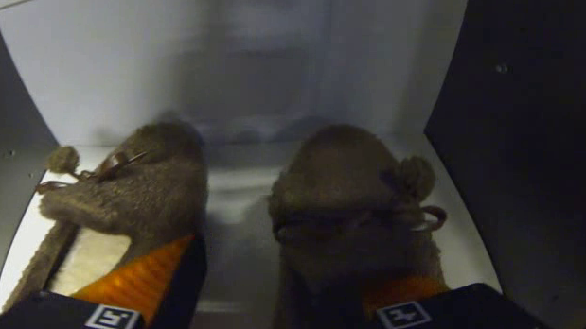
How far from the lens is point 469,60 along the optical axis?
0.554 feet

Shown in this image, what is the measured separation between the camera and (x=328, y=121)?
23.5cm

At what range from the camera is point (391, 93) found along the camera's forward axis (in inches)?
8.39

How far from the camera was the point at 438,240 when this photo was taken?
18.6cm

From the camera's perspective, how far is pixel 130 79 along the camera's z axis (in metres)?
0.183

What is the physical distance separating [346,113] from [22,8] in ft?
0.827

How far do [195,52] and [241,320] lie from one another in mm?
185

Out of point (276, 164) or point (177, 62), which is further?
point (276, 164)

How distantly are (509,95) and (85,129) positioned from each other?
1.014 feet

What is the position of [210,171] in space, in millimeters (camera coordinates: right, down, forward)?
(-62, 7, 231)

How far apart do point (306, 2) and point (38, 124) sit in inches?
10.03

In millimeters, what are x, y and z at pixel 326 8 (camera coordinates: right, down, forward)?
(21, -100, 154)

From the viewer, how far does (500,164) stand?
0.158m

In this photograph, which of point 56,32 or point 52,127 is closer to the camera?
point 56,32

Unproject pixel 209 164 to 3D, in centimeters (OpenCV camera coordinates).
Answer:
(-6.4, 0.1, 23.7)

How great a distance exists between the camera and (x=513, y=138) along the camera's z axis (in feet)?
0.470

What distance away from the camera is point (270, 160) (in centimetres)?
23.9

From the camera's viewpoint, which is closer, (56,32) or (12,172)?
(56,32)

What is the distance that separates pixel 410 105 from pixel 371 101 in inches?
1.33

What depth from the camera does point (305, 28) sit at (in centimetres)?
16.5

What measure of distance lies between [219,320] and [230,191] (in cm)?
10.4
